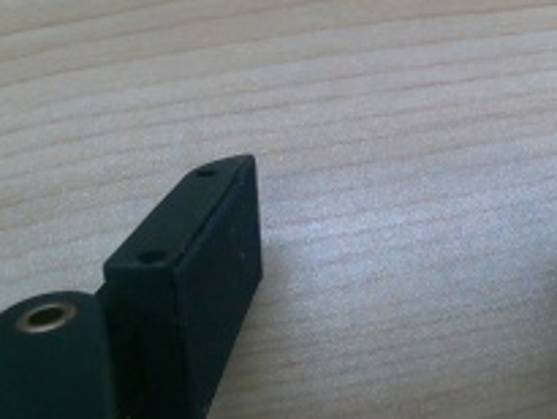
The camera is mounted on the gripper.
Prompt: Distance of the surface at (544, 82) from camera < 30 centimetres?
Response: Yes.

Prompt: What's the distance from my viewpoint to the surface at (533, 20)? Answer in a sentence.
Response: Along the camera's viewing axis, the surface at (533, 20) is 13.1 centimetres out.

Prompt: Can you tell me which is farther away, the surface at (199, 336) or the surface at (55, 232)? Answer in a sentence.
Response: Of the surface at (199, 336) and the surface at (55, 232), the one with the larger depth is the surface at (55, 232).

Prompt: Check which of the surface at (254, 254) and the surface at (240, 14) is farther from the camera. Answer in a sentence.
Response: Between the surface at (254, 254) and the surface at (240, 14), the object deeper in the scene is the surface at (240, 14).

